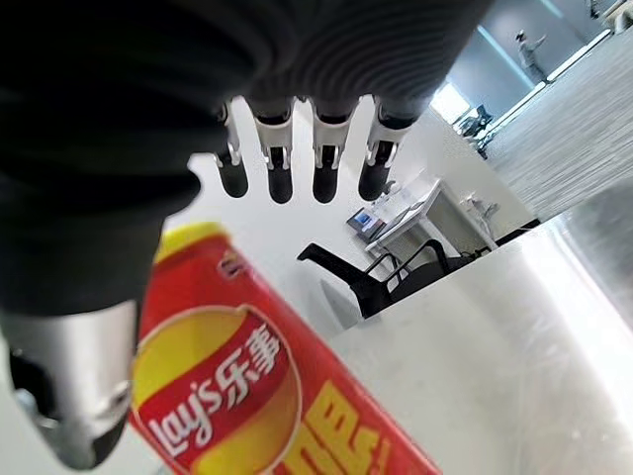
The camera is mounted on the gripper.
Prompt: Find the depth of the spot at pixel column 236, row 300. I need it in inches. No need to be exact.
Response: 4 inches

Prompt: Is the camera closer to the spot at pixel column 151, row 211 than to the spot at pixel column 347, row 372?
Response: yes

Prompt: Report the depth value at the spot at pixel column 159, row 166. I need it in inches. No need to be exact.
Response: 2 inches

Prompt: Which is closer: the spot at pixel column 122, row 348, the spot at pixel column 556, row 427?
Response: the spot at pixel column 122, row 348

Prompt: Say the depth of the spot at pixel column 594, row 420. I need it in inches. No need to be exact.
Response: 7 inches

